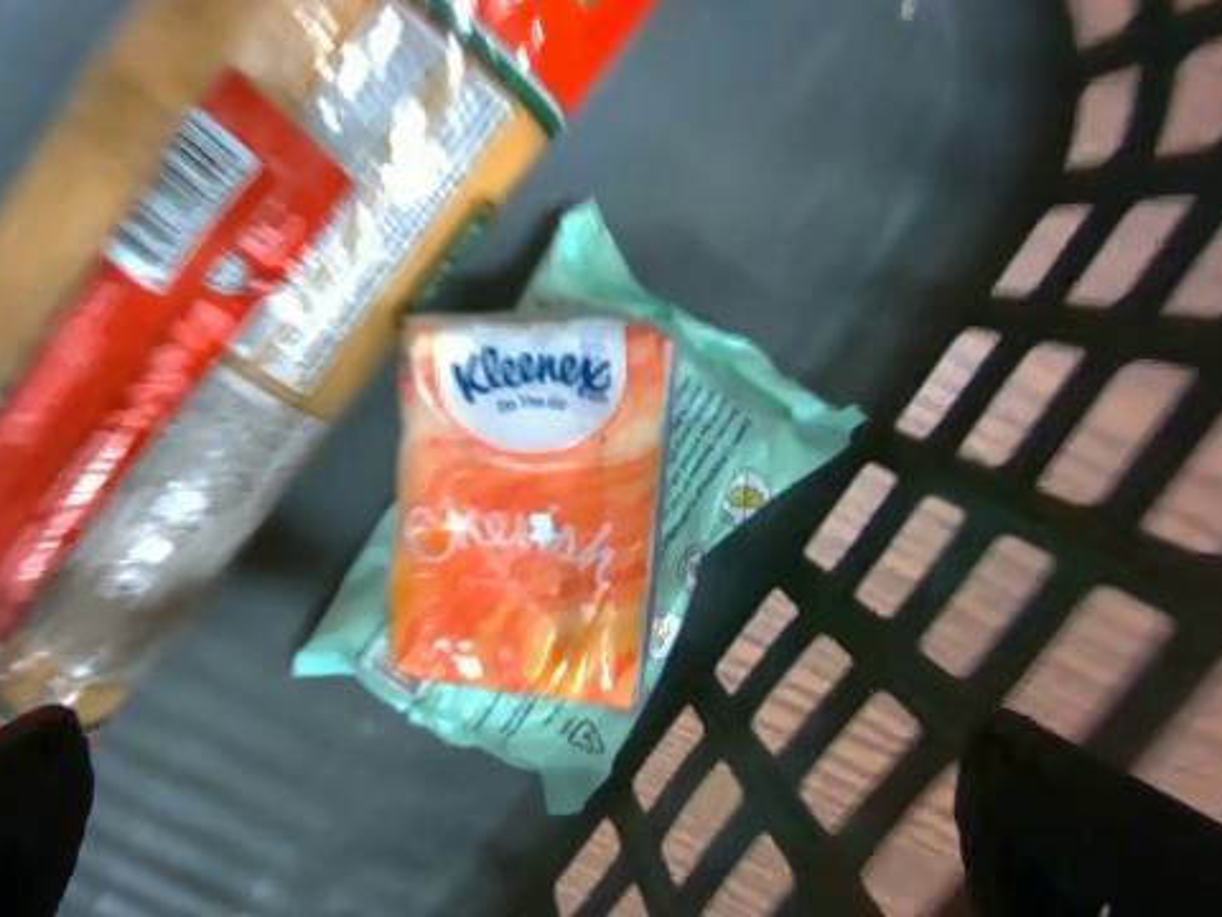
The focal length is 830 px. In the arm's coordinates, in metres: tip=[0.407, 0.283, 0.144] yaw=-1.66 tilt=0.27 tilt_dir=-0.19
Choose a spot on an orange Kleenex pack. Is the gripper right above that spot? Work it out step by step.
Orange Kleenex pack: at (533, 510)
Spot straight below the gripper: (495, 568)
Gap right in the picture ≈ 0.008 m
Gap up in the picture ≈ 0.012 m
Picture right, in the arm's axes = (cos(yaw), sin(yaw)) = (cos(-1.66), sin(-1.66)) = (-0.089, -0.996)
Picture up, in the arm's axes = (-sin(yaw), cos(yaw)) = (0.996, -0.089)
Move = gap right × picture right + gap up × picture up = 0.008 × (-0.089, -0.996) + 0.012 × (0.996, -0.089) = (0.011, -0.009) m
New position = tip + move = (0.407, 0.283) + (0.011, -0.009) = (0.418, 0.274) m
Distance to move = √(0.011² + (-0.009)²) = 0.014 m
Lined up (within 0.02 m)? 0.014 < 0.02, so yes
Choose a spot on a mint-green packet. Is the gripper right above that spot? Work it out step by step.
Mint-green packet: at (749, 419)
Spot straight below the gripper: (495, 568)
Gap right in the picture ≈ 0.057 m
Gap up in the picture ≈ 0.026 m
Picture right, in the arm's axes = (cos(yaw), sin(yaw)) = (cos(-1.66), sin(-1.66)) = (-0.089, -0.996)
Picture up, in the arm's axes = (-sin(yaw), cos(yaw)) = (0.996, -0.089)
Move = gap right × picture right + gap up × picture up = 0.057 × (-0.089, -0.996) + 0.026 × (0.996, -0.089) = (0.021, -0.059) m
New position = tip + move = (0.407, 0.283) + (0.021, -0.059) = (0.428, 0.224) m
Distance to move = √(0.021² + (-0.059)²) = 0.063 m
Lined up (within 0.02 m)? 0.063 ≥ 0.02, so no
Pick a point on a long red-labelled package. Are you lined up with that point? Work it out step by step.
Long red-labelled package: at (176, 332)
Spot straight below the gripper: (495, 568)
Gap right in the picture ≈ -0.061 m
Gap up in the picture ≈ 0.045 m
Picture right, in the arm's axes = (cos(yaw), sin(yaw)) = (cos(-1.66), sin(-1.66)) = (-0.089, -0.996)
Picture up, in the arm's axes = (-sin(yaw), cos(yaw)) = (0.996, -0.089)
Move = gap right × picture right + gap up × picture up = -0.061 × (-0.089, -0.996) + 0.045 × (0.996, -0.089) = (0.050, 0.057) m
New position = tip + move = (0.407, 0.283) + (0.050, 0.057) = (0.457, 0.340) m
Distance to move = √(0.050² + 0.057²) = 0.076 m
Lined up (within 0.02 m)? 0.076 ≥ 0.02, so no
